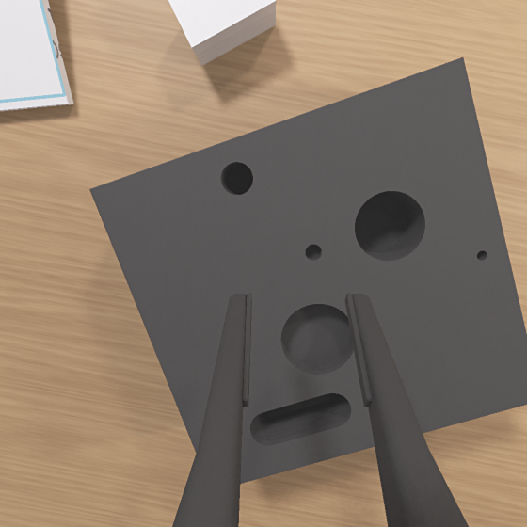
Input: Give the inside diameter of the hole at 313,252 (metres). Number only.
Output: 0.007
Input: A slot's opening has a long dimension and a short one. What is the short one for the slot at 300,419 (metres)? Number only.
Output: 0.018
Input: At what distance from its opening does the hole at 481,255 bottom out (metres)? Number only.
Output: 0.004
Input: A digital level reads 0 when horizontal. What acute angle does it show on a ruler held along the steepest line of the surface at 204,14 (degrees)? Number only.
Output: 0
